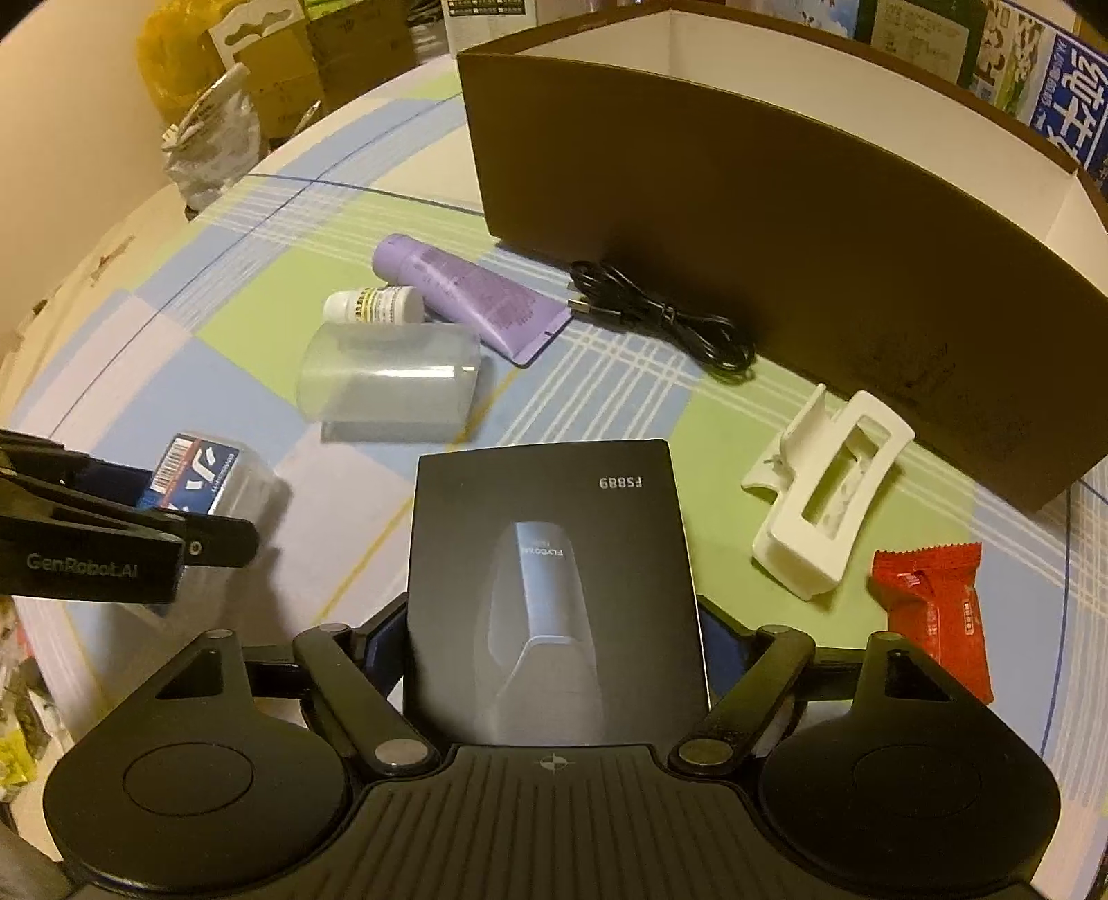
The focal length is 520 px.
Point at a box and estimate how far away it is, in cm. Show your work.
Location: (552, 604)
Endpoints: (408, 599), (694, 599)
Size in the image = 694 - 408 = 286 px
Physical size: about 6.8 cm
Distance from the camera = focal length * physical size / size in the image = 520 * 6.8 / 286 = 12.4 cm
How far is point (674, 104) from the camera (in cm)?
14.2
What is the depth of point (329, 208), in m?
0.307
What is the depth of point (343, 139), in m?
0.370
